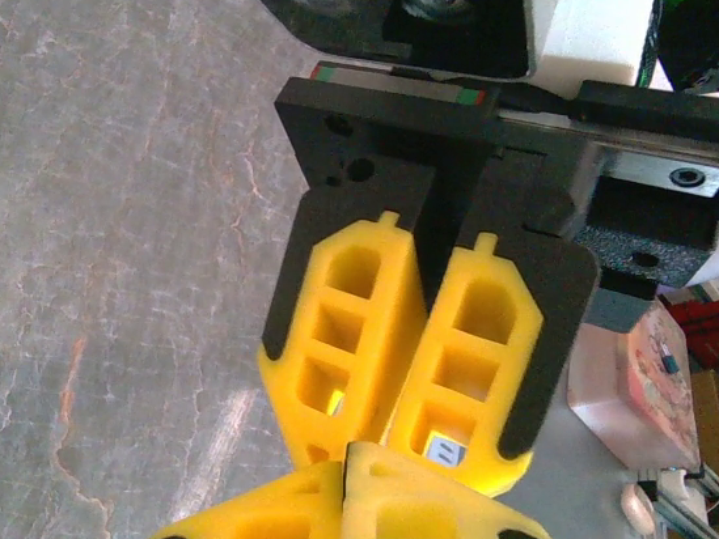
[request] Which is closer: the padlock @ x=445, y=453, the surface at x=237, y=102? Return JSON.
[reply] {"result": "padlock @ x=445, y=453"}
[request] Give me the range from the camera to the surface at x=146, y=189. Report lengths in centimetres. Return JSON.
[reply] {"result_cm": 38.6}
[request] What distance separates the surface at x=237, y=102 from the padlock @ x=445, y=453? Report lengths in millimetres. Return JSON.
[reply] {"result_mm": 451}
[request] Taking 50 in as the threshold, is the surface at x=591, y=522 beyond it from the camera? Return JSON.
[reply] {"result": false}
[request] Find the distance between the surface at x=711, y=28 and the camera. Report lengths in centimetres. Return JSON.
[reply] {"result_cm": 16.3}
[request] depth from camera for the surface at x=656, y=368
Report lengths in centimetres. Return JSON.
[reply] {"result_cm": 71.7}
